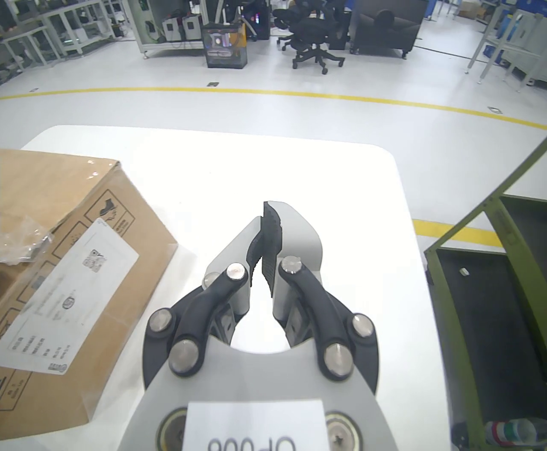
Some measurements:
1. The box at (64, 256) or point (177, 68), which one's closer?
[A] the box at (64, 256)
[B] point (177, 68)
A
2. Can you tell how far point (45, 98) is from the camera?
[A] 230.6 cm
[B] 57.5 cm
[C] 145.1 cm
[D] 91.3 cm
A
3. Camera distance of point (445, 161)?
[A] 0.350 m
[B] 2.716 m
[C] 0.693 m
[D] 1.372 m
D
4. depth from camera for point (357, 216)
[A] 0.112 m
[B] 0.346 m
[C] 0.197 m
B
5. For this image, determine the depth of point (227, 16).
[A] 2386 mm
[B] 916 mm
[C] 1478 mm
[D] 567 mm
A
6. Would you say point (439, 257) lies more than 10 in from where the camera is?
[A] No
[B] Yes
B
